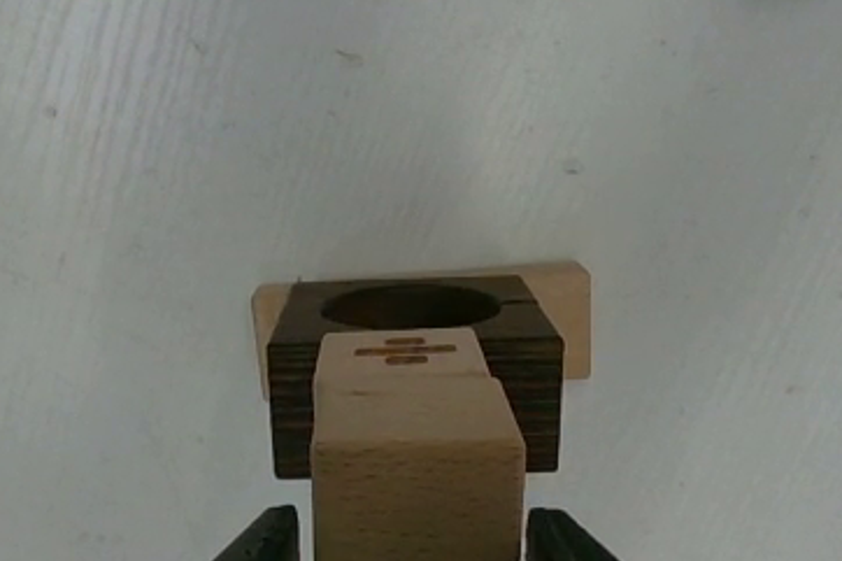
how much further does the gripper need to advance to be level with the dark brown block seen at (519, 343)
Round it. around 4 centimeters
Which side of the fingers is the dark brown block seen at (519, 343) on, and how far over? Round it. 2 centimeters right
